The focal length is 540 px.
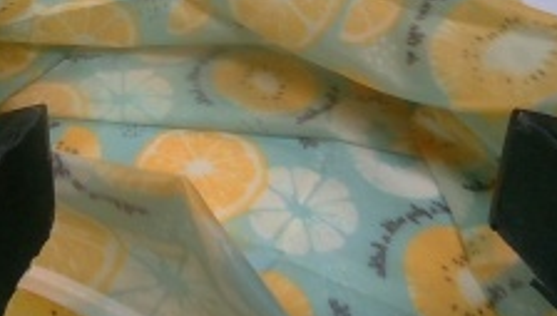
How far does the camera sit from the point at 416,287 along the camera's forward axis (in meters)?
0.195

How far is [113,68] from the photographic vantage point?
24.1 cm

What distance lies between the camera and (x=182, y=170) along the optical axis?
21.6cm

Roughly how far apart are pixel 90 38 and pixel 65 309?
5.34 inches

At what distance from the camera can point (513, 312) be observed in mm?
193

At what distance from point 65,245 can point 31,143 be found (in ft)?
0.247

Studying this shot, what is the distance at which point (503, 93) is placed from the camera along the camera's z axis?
0.174 meters

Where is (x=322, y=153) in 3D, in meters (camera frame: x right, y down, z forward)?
(0.017, -0.002, 0.230)

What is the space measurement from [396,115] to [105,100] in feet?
0.421

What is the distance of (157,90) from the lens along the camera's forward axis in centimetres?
23.7

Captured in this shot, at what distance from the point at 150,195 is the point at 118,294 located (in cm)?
3.5

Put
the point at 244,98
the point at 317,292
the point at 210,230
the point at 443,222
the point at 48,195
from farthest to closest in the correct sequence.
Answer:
the point at 244,98 → the point at 443,222 → the point at 317,292 → the point at 210,230 → the point at 48,195

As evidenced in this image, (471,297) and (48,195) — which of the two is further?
(471,297)

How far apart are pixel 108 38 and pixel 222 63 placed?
5.4 centimetres

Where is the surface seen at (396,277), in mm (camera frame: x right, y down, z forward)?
(40, 41, 196)

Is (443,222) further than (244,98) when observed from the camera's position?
No

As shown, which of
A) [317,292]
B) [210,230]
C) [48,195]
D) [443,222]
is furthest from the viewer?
[443,222]

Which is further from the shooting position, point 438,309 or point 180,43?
point 180,43

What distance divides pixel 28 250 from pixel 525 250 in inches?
3.11

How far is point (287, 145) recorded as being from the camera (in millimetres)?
230

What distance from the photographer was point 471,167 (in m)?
0.228

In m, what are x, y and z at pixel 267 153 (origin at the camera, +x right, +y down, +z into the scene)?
(-0.005, -0.002, 0.226)

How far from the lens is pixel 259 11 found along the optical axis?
217 millimetres
